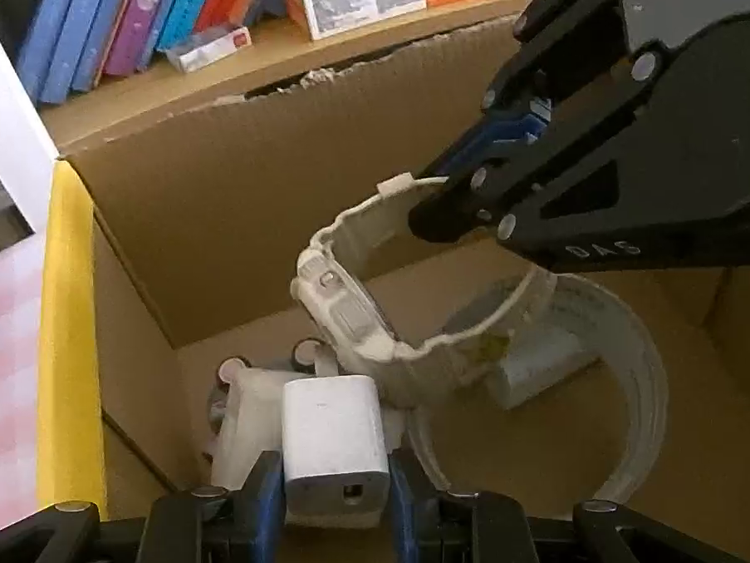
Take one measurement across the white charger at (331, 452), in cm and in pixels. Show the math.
True span ≈ 2.3 cm
Edges: (282, 455), (387, 450)
Span in pixels = √((387 − 282)² + (455 − 450)²) = 105 px
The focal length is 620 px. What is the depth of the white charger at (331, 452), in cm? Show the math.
Distance = focal length × true span / span in pixels = 620 × 2.3 / 105 = 13.6 cm
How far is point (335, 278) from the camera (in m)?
0.168
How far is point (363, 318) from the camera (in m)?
0.162
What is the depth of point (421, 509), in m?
0.102
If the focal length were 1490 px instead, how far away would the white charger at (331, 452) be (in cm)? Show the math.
Distance = focal length × true span / span in pixels = 1490 × 2.3 / 105 = 32.6 cm
